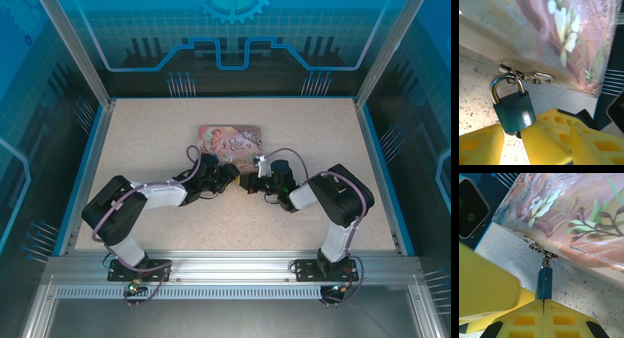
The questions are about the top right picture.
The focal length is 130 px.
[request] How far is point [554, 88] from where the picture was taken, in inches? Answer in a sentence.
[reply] Point [554, 88] has a depth from the camera of 9.8 inches.
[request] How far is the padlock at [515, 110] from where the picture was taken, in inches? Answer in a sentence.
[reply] The padlock at [515, 110] has a depth from the camera of 3.3 inches.
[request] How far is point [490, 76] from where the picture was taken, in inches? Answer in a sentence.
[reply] Point [490, 76] has a depth from the camera of 5.2 inches.
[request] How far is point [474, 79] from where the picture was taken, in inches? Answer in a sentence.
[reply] Point [474, 79] has a depth from the camera of 4.7 inches.
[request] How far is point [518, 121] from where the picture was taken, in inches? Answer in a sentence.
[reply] Point [518, 121] has a depth from the camera of 3.5 inches.
